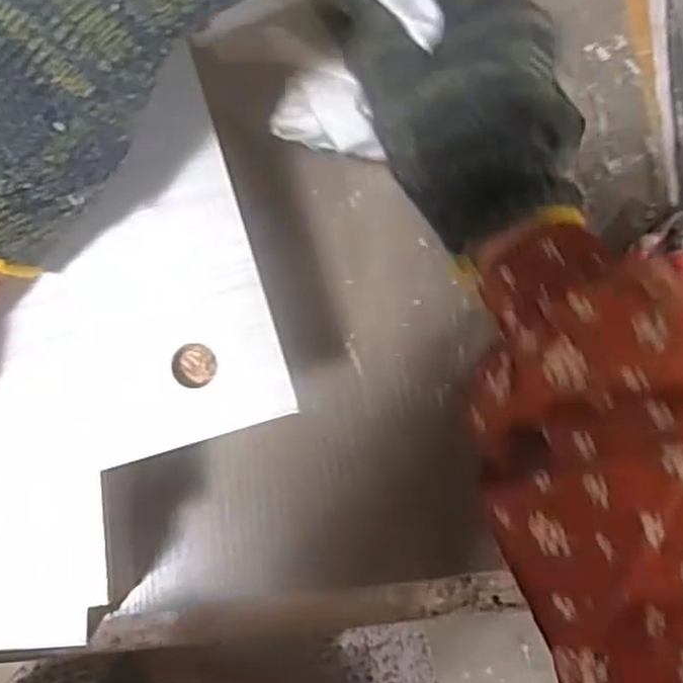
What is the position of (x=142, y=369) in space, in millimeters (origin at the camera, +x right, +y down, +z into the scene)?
(-66, 8, 235)

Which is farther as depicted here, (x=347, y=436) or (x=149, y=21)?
(x=347, y=436)

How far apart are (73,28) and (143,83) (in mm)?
21

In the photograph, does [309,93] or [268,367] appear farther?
[309,93]

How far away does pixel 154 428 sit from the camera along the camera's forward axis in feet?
0.774

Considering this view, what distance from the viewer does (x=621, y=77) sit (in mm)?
406

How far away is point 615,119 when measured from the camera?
40.3 centimetres

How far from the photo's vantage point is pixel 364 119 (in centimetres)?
29.7

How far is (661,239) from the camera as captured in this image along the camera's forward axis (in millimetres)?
389

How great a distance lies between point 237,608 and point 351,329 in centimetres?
14.3

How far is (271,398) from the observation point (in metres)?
0.240

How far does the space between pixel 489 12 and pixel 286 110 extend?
0.289ft

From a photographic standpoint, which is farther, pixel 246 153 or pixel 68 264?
pixel 246 153

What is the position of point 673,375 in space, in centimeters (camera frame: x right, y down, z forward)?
(10.2, 0.9, 24.8)

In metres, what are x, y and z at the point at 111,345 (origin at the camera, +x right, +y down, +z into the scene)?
(-0.076, 0.001, 0.233)

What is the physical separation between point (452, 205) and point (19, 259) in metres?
0.160

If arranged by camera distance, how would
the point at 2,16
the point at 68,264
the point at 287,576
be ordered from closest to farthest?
the point at 2,16 → the point at 68,264 → the point at 287,576

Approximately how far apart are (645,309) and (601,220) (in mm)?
153

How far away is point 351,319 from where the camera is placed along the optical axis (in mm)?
369

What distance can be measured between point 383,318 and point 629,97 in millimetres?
180

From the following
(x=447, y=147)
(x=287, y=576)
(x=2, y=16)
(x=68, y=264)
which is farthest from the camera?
(x=287, y=576)

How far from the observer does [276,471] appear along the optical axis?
0.357 meters

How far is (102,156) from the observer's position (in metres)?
0.184
